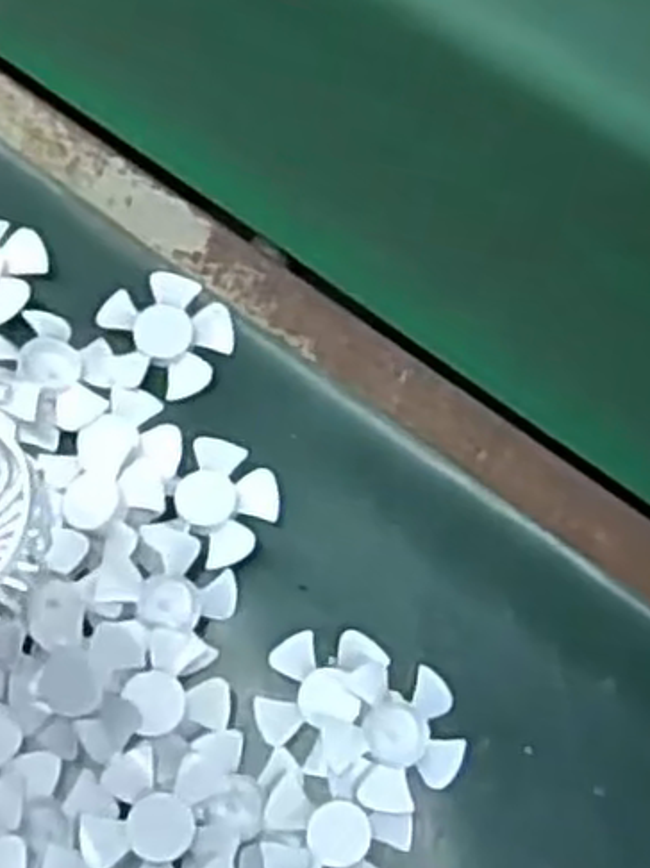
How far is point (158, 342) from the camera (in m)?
0.67
